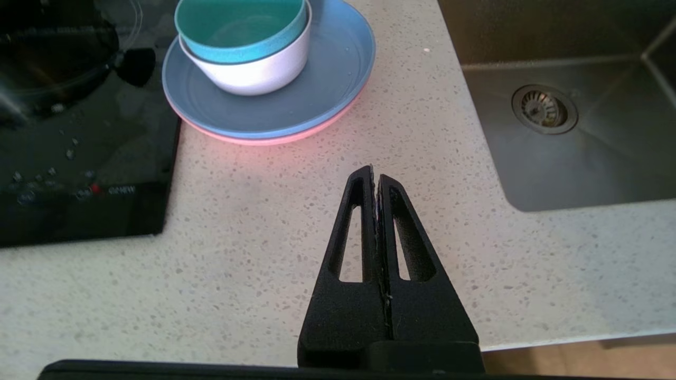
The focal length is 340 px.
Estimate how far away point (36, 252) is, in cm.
27.5
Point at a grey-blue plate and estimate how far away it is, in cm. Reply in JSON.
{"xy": [273, 115], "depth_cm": 32.2}
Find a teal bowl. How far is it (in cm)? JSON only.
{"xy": [247, 20], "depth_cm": 33.0}
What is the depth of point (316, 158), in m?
0.306
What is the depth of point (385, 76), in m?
0.349
